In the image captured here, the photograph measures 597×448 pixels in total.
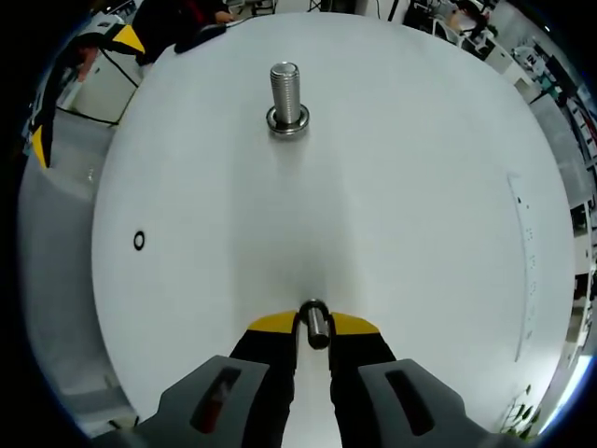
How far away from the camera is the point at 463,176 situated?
154 millimetres

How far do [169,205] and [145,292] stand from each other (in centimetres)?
8.5

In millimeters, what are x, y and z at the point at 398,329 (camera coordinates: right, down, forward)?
(73, 79, 128)

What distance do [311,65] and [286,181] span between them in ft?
0.54

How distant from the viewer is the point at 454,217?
0.478ft

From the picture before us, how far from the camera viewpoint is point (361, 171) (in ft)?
0.50

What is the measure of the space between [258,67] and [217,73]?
0.187 feet

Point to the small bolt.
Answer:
(315, 327)

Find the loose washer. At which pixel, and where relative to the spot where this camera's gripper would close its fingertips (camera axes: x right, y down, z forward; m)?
[139,241], offset (-0.162, -0.049, 0.015)

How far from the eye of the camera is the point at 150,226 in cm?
14.3

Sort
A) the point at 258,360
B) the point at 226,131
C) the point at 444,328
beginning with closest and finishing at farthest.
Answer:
the point at 258,360 → the point at 444,328 → the point at 226,131

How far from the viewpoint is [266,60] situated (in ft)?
0.60

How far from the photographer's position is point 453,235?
0.467 feet

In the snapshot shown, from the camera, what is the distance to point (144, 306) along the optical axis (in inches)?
5.06

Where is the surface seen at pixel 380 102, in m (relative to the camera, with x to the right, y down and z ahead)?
(0.079, -0.134, 0.169)

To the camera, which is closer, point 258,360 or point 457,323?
point 258,360

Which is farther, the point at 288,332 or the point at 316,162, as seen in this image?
the point at 316,162

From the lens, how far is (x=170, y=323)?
12.7cm

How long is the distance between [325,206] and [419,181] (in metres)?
0.09
